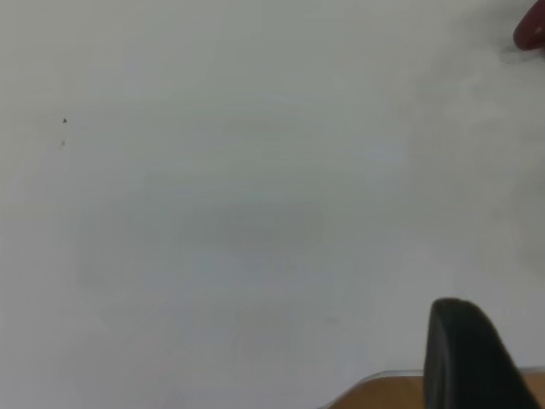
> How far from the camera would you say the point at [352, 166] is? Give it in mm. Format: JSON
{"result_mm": 537}
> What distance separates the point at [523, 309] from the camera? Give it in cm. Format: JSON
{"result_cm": 49.1}
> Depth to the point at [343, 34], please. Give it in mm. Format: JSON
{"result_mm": 591}
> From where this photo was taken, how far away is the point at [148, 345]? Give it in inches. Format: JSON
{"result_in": 18.7}
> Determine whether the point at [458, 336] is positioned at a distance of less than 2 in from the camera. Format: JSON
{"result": false}
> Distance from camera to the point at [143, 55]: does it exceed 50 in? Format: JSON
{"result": false}
